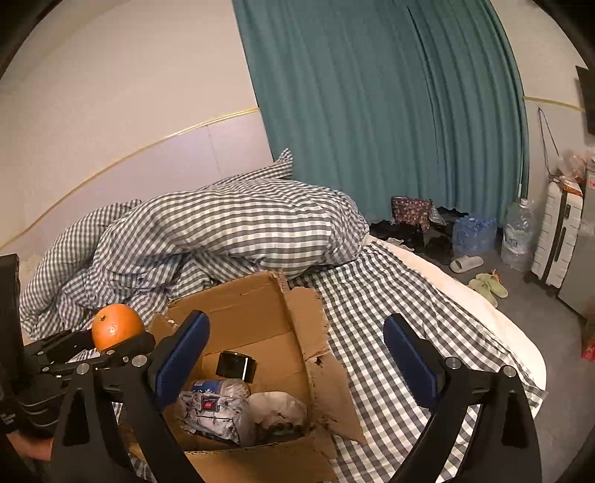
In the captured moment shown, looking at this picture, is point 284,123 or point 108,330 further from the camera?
point 284,123

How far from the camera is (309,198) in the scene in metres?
0.456

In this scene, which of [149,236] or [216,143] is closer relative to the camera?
[149,236]

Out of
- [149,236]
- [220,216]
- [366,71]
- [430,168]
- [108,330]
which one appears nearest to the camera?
[108,330]

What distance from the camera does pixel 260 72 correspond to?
1.108m

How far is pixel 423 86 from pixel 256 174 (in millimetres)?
1787

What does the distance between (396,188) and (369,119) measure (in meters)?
0.643

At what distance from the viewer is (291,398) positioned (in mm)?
281

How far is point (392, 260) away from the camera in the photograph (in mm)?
528

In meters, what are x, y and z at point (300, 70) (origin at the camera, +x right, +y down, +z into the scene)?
(0.017, -1.181, 1.183)

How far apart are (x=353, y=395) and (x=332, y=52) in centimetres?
185.1

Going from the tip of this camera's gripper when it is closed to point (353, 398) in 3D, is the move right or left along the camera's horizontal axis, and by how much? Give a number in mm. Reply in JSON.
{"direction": "right", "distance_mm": 80}

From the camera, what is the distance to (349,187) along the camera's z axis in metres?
1.658

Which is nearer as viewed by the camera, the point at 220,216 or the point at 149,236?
the point at 220,216

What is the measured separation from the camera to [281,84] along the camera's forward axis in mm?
1190

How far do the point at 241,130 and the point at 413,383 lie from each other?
1.419 meters

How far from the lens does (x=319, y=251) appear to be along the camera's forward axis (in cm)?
41.2

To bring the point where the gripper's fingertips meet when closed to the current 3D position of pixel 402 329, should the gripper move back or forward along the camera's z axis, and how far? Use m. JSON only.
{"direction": "back", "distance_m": 0.025}

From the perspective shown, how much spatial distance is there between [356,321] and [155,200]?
0.494m

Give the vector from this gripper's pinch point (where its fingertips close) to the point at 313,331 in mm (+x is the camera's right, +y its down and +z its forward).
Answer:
(15, 47, 96)

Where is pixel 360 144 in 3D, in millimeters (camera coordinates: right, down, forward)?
(466, -783, 1546)

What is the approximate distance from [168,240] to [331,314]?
1.308 ft

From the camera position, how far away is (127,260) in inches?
18.96

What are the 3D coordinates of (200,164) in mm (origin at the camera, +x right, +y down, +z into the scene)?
(-577, -507, 1216)

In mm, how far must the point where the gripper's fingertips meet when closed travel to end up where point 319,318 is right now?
110

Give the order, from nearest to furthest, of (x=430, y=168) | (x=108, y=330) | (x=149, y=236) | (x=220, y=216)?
(x=108, y=330)
(x=220, y=216)
(x=149, y=236)
(x=430, y=168)

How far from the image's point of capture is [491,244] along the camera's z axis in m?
1.293
